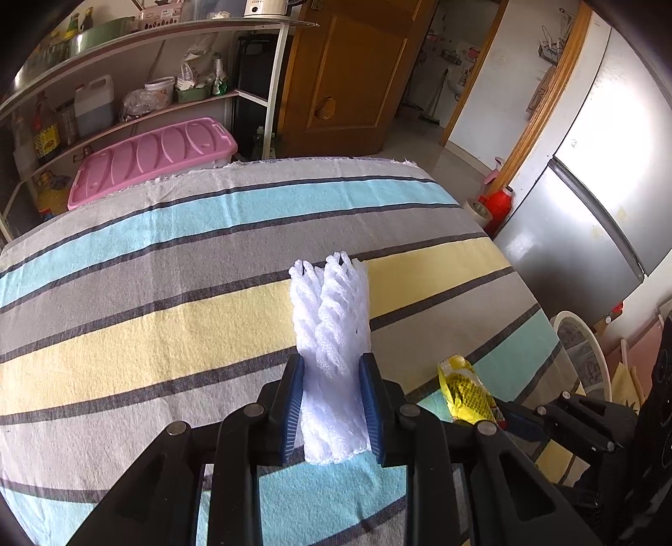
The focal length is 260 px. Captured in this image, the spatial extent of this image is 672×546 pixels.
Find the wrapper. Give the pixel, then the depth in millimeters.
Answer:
(464,393), 117 millimeters

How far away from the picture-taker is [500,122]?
1.52 metres

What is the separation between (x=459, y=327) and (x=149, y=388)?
0.20 m

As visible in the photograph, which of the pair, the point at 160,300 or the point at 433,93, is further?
the point at 433,93

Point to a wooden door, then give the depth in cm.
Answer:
(349, 72), 84.0 cm

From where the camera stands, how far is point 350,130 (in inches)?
45.94

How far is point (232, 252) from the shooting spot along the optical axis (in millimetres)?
165

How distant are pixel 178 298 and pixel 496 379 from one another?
8.69 inches

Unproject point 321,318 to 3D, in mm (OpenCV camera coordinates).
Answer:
(-5, 12, 121)

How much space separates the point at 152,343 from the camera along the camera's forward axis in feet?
0.38

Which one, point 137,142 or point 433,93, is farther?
point 433,93

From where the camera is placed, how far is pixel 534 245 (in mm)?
614

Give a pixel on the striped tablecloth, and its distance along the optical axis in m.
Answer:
[168, 261], 0.148 m

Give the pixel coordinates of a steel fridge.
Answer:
(588,202)

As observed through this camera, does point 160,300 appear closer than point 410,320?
Yes

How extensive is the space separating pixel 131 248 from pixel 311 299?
0.14 metres

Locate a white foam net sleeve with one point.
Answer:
[332, 319]

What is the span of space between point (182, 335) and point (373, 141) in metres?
1.58

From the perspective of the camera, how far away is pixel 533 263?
25.08 inches

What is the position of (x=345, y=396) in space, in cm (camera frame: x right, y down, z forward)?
(0.5, 4.4, 10.6)

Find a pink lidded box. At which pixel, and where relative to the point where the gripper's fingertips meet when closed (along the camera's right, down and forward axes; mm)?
(156,156), offset (-498, -423, 391)

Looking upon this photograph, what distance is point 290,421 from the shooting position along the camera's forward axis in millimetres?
79

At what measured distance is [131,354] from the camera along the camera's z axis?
0.358ft
